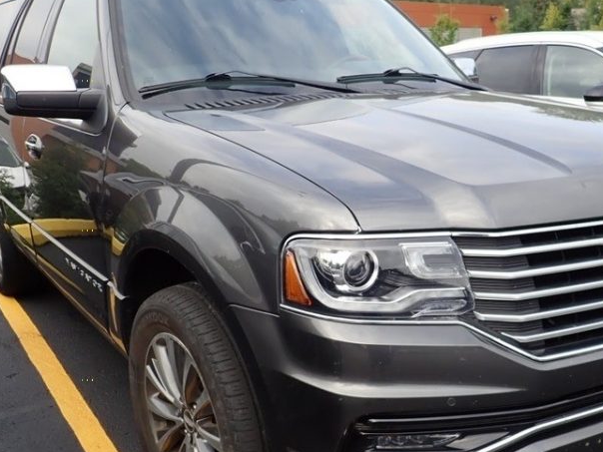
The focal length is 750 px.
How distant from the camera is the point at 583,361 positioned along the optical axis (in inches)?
75.3

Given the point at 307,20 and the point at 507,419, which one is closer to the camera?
the point at 507,419

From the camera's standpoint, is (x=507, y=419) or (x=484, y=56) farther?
(x=484, y=56)

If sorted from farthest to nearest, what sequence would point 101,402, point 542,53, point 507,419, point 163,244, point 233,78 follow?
point 542,53
point 101,402
point 233,78
point 163,244
point 507,419

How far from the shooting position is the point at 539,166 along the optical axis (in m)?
2.13

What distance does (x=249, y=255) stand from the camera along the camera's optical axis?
6.79 feet

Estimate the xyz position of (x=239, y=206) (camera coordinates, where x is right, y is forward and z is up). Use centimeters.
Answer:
(-17, 215, 6)

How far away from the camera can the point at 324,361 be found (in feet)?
6.14

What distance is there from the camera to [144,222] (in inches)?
99.7

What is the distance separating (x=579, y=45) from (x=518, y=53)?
2.06 ft

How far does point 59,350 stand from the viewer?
4.55m

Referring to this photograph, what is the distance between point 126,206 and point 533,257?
1.45m

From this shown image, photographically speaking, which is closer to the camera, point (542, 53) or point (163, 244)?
point (163, 244)

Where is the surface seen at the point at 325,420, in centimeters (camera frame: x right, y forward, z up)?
(6, 188, -49)

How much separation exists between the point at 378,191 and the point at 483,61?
5.32 meters

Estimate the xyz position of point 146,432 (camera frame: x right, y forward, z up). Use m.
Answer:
(-0.55, 2.74, -0.74)

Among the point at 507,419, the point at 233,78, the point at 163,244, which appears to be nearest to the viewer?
the point at 507,419

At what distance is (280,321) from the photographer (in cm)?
196

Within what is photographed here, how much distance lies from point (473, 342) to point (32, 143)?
2.70 metres

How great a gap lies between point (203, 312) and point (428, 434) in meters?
0.77

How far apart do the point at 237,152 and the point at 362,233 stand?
0.60m

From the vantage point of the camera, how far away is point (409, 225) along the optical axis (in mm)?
1927

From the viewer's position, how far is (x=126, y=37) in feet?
10.5
